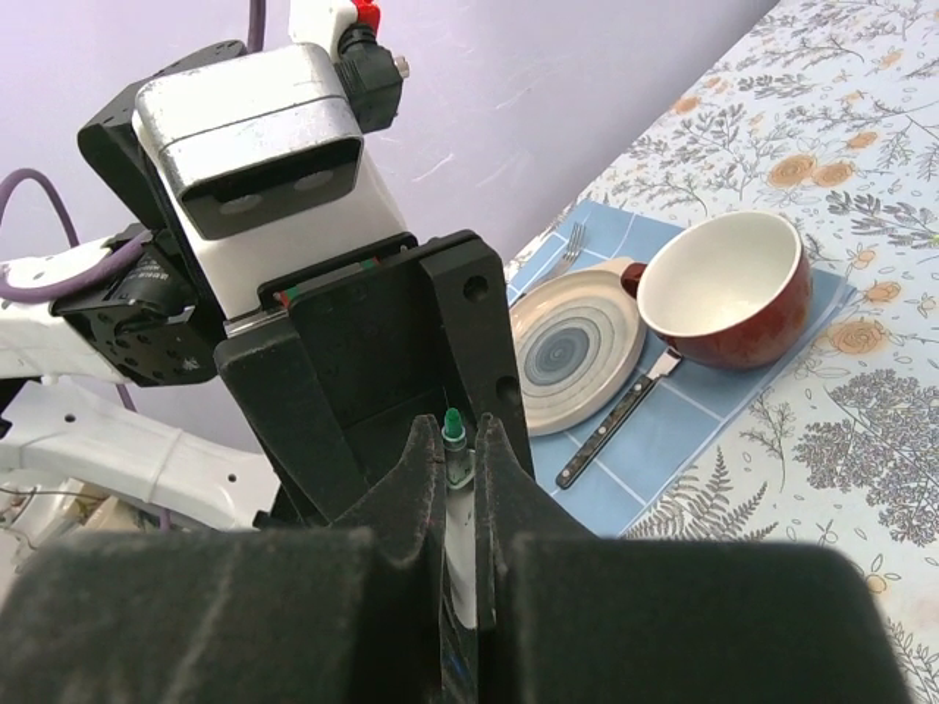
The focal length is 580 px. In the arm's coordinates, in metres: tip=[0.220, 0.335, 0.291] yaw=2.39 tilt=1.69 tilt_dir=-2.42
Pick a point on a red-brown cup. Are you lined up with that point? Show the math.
Red-brown cup: at (725, 292)
Going straight down, the gripper lands: below the image
Offset right in the image: about 0.067 m
Offset up in the image: about 0.265 m
Image right, in the arm's axes = (cos(yaw), sin(yaw)) = (cos(2.39), sin(2.39)) = (-0.731, 0.683)
Image up, in the arm's axes = (-sin(yaw), cos(yaw)) = (-0.683, -0.731)
Move = offset right * image right + offset up * image up = 0.067 * (-0.731, 0.683) + 0.265 * (-0.683, -0.731) = (-0.230, -0.148) m
Target = tip + move = (0.220, 0.335) + (-0.230, -0.148) = (-0.010, 0.187) m
Distance to move = sqrt((-0.230)^2 + (-0.148)^2) = 0.274 m
Lined up (within 0.02 m)? 0.274 >= 0.02, so no
